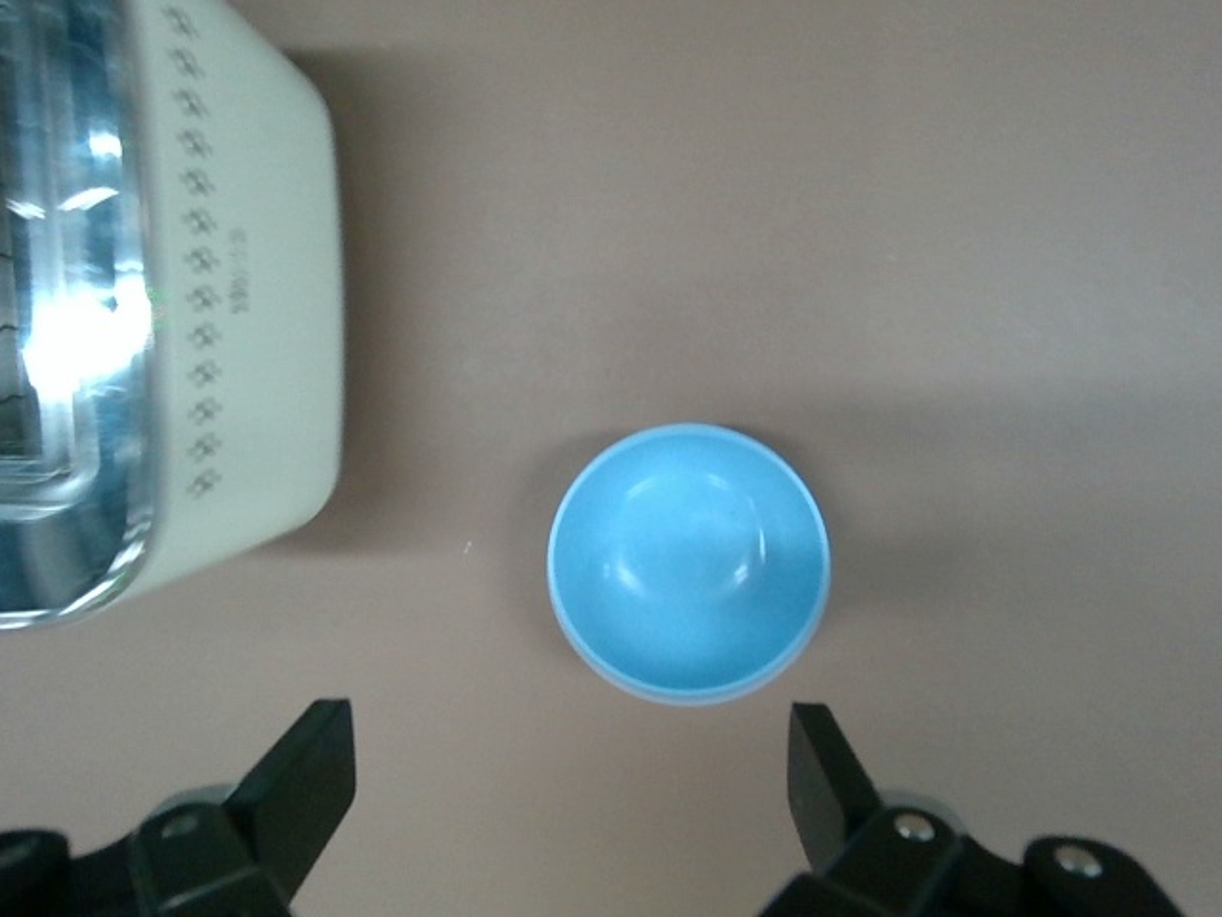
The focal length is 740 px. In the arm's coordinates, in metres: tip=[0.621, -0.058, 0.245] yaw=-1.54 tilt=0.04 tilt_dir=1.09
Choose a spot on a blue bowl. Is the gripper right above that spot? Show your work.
Blue bowl: pixel (690, 554)
Spot straight below the gripper: (613, 553)
Error right in the image ≈ 0.041 m
Error up in the image ≈ -0.001 m
Image right, in the arm's axes = (cos(yaw), sin(yaw)) = (cos(-1.54), sin(-1.54)) = (0.031, -1.000)
Image up, in the arm's axes = (-sin(yaw), cos(yaw)) = (1.000, 0.031)
Move = error right × image right + error up × image up = 0.041 × (0.031, -1.000) + (-0.001) × (1.000, 0.031) = (0.000, -0.041) m
New position = tip + move = (0.621, -0.058) + (0.000, -0.041) = (0.621, -0.099) m
Distance to move = √(0.000² + (-0.041)²) = 0.041 m
Lined up (within 0.02 m)? 0.041 ≥ 0.02, so no
